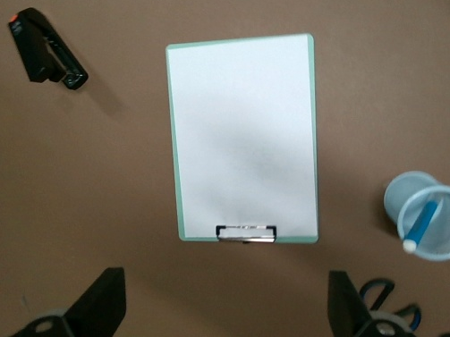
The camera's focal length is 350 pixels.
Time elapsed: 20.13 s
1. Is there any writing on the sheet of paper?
No, it looks blank.
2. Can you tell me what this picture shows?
A robot gripper's view of a brown surface with a clipboard holding white paper, a black stapler, a light blue cup with a blue marker in it, and dark-handled scissors near the bottom edge.
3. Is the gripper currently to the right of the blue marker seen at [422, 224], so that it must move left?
no
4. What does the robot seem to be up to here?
It seems to be handling or arranging office supplies on a table.
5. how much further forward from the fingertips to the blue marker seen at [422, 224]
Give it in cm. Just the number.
24.8
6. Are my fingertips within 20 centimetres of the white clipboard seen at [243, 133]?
no
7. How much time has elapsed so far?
20.13 s
